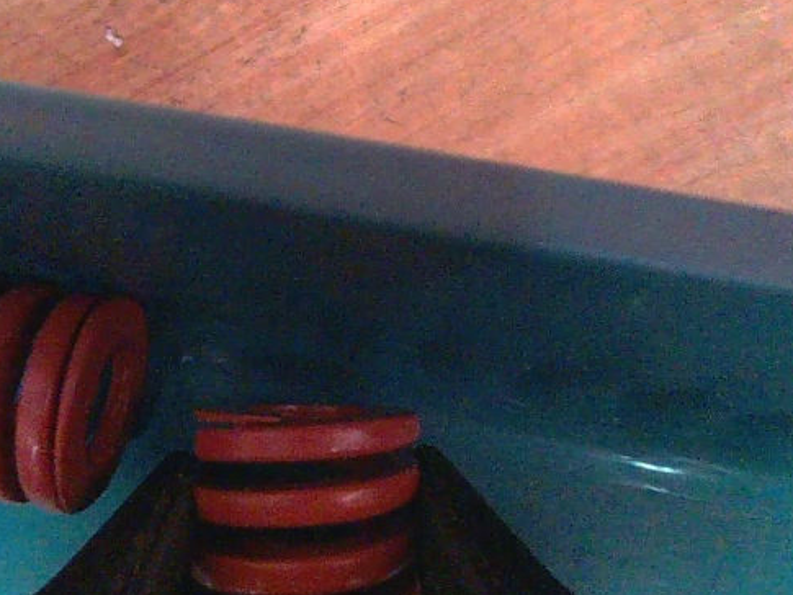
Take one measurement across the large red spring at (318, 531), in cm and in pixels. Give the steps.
Physical span ≈ 2.5 cm
Edge pixels: (200, 531), (412, 531)
Span in pixels = 412 - 200 = 212 px
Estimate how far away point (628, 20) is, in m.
0.111
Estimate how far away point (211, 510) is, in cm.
7.3
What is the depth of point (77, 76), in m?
0.114
